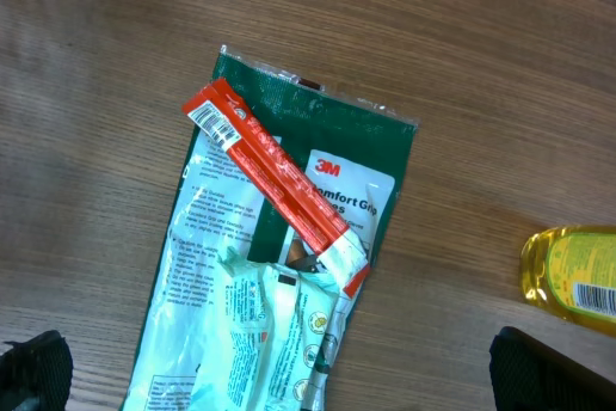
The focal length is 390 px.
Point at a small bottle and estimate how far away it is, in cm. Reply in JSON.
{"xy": [595, 268], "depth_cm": 21.3}
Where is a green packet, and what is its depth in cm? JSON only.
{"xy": [345, 139], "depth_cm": 25.7}
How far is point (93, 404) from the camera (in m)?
0.242
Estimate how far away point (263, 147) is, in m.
0.235
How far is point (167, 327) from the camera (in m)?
0.226
